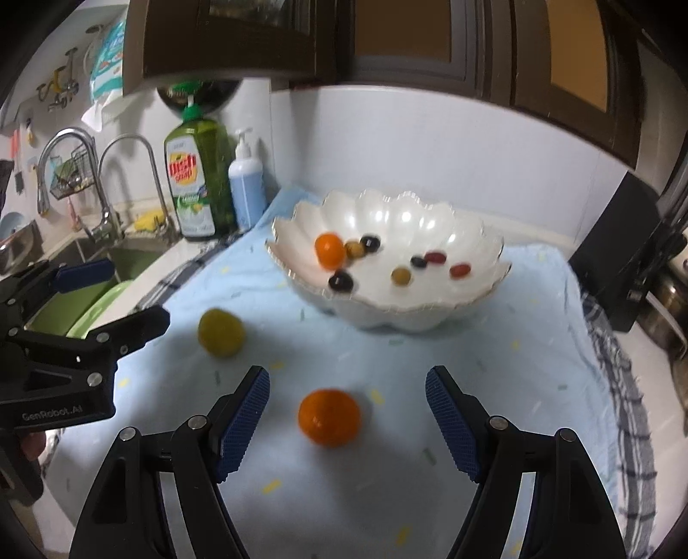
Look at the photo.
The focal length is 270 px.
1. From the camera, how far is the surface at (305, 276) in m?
0.304
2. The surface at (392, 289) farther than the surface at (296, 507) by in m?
0.172
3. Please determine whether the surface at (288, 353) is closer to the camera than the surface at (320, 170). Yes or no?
yes
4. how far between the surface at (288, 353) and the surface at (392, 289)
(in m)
0.140
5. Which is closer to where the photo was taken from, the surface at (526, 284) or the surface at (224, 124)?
surface at (526, 284)
